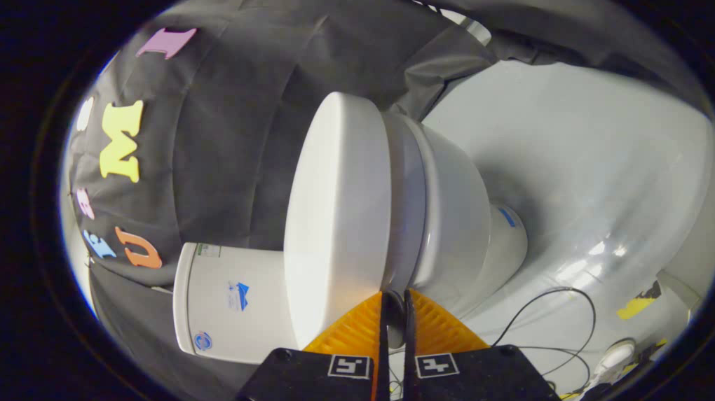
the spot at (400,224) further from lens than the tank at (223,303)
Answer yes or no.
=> No.
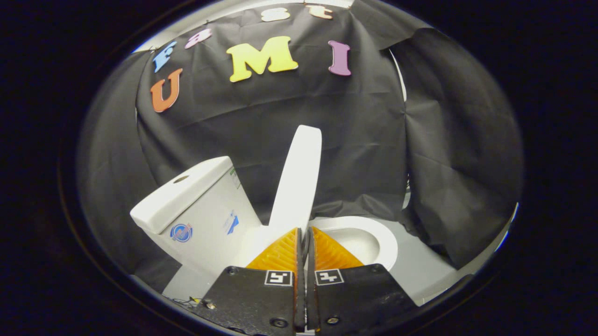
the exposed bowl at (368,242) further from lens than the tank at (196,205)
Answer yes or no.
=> Yes.
